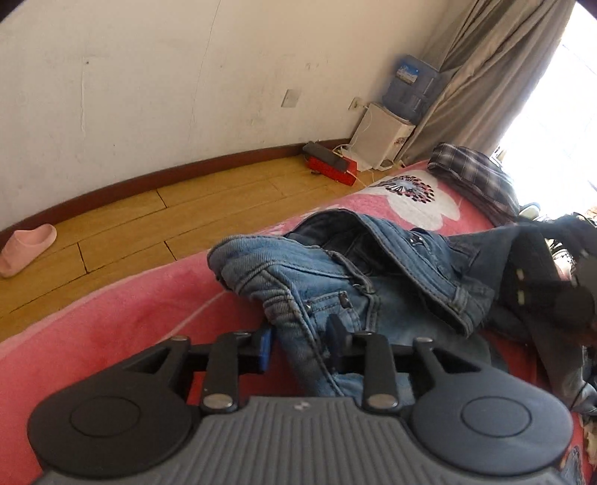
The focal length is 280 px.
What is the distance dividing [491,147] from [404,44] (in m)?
0.79

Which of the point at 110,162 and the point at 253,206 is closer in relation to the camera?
the point at 110,162

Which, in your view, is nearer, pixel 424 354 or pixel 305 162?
pixel 424 354

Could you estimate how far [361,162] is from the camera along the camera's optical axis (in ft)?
5.20

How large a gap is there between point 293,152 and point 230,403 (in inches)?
54.71

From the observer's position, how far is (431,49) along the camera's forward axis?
1.24m

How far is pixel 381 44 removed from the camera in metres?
1.07

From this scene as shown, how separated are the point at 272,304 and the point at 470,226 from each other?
48.9cm

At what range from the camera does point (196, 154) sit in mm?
949

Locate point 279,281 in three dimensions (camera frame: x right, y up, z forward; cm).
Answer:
(-1.0, -1.2, 14.0)

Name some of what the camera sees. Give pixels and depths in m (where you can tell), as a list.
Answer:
- pink floral bedspread (131, 321)
- slipper (26, 246)
- water dispenser (388, 134)
- curtain (485, 63): 1.070 m

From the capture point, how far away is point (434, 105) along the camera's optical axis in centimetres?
133.8

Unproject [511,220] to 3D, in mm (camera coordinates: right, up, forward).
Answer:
(465, 79, 489)

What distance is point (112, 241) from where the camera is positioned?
2.410ft

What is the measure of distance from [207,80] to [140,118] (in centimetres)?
24.2

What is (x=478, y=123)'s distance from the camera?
4.189 feet

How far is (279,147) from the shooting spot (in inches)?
48.97

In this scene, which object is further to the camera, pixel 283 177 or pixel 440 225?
pixel 283 177
